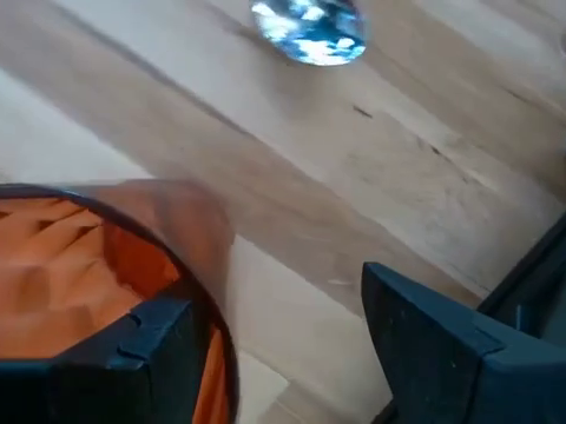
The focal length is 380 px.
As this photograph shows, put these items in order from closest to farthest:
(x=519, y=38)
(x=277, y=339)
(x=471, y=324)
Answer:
(x=471, y=324), (x=519, y=38), (x=277, y=339)

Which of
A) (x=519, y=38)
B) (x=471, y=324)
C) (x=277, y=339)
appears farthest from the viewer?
(x=277, y=339)

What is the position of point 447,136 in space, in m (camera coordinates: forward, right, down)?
(0.181, 0.075, -0.035)

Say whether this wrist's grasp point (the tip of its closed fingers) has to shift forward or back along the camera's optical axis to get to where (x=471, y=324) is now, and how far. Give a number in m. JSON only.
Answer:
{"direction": "back", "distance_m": 0.037}

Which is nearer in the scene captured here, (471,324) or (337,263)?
(471,324)

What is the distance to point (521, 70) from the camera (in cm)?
17.4

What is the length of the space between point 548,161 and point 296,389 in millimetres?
169

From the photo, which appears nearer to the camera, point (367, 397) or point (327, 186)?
point (327, 186)

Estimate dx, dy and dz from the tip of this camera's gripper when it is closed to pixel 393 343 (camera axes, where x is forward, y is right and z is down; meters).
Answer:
(-0.021, 0.022, 0.011)

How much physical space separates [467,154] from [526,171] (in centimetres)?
2.8

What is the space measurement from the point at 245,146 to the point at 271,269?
0.063 m

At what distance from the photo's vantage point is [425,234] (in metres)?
0.192

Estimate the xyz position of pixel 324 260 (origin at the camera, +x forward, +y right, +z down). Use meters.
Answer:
(0.195, 0.021, 0.025)

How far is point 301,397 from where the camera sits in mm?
213

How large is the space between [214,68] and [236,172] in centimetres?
4.9

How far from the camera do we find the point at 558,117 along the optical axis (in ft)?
0.586

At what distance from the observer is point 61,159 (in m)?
0.185

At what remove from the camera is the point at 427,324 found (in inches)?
2.95

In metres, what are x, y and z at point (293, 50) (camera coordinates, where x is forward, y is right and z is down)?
(0.160, 0.004, -0.068)

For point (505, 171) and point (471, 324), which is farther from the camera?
point (505, 171)

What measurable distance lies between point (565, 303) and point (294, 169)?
0.425 feet

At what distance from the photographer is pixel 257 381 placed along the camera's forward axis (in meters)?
0.212

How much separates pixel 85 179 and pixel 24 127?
40 mm

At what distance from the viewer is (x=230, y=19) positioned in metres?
0.171

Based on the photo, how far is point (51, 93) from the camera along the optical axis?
178 millimetres

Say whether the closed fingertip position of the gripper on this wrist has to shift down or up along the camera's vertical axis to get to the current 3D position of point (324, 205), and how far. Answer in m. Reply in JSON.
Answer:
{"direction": "up", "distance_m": 0.022}

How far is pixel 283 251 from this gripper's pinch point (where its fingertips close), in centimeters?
8.5
